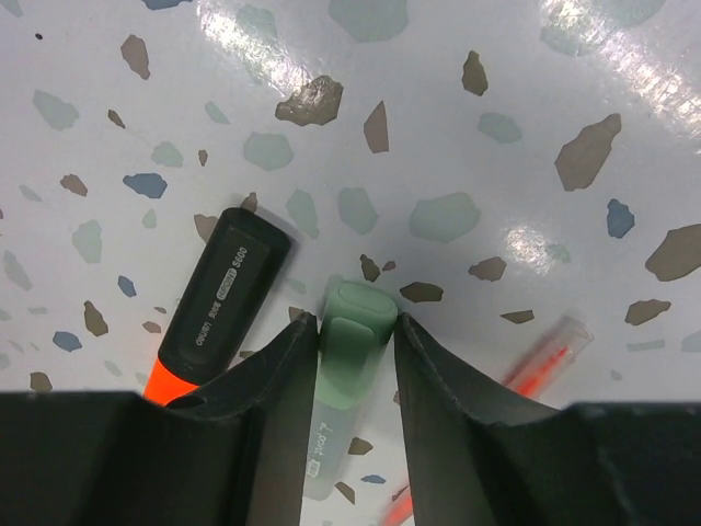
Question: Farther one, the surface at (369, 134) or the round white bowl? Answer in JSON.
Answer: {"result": null}

Question: Report the depth value at the surface at (551, 95). Give it in millimetres. Answer in JSON.
Answer: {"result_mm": 105}

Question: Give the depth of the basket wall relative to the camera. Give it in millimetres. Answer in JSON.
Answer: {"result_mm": null}

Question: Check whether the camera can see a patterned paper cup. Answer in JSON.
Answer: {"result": false}

Question: Tell me how far into the scene the surface at (519, 20) sits, measured from the camera. Give it in millimetres. Answer in JSON.
Answer: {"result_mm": 99}

Question: Is there a green pen in this image? Answer in JSON.
Answer: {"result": true}

Question: Give a pixel on an orange-and-black highlighter, and its distance along the optical axis in millimetres. Answer in JSON.
Answer: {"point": [220, 290], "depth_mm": 144}

